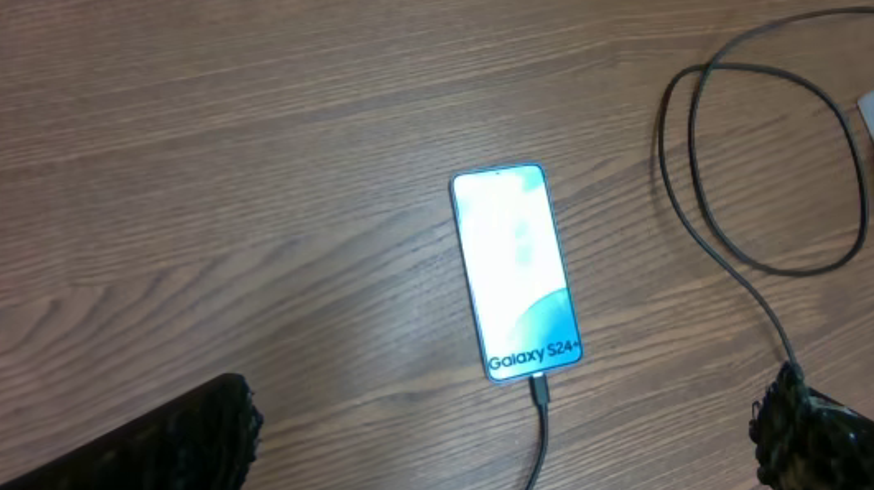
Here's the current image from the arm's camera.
side offset from the jaws to the phone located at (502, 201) (cm): left: 1.1
the phone along-axis offset from fingertips (cm): 30.6
